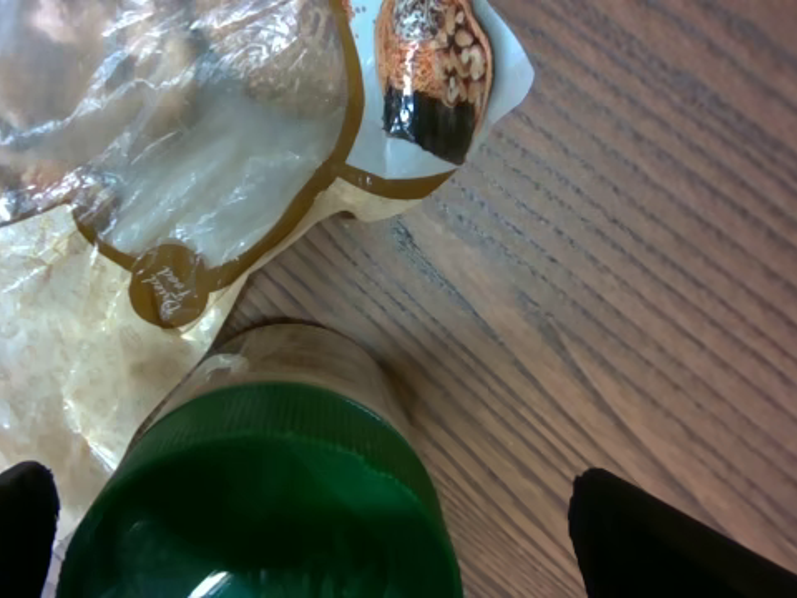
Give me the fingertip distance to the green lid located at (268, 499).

Right now, the green lid located at (268, 499) is 1.6 cm from the gripper tips.

